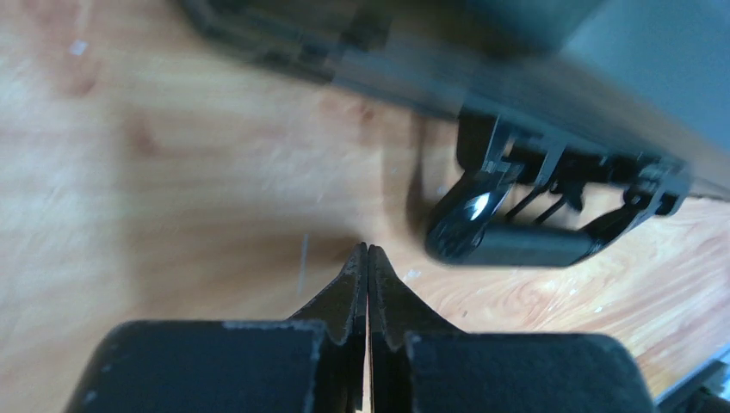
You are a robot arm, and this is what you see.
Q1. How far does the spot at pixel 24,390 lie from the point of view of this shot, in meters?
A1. That's 0.103 m.

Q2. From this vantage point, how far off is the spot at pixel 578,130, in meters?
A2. Looks like 0.109 m.

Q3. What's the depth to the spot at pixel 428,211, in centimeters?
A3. Roughly 16.9 cm.

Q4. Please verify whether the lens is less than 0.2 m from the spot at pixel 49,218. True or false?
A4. true

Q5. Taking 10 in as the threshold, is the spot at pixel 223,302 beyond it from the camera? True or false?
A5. false

